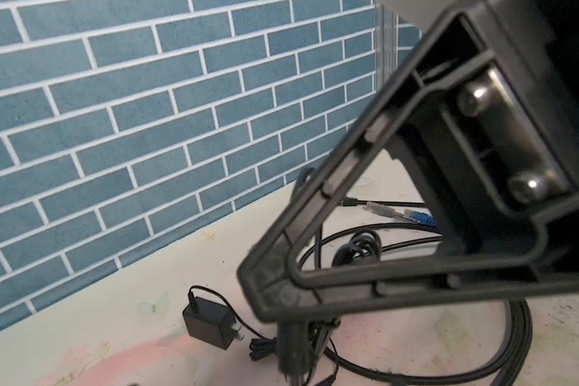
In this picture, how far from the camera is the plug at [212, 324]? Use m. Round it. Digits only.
0.34
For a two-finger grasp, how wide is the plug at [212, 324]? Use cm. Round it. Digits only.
4
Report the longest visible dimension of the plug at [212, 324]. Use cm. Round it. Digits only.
6
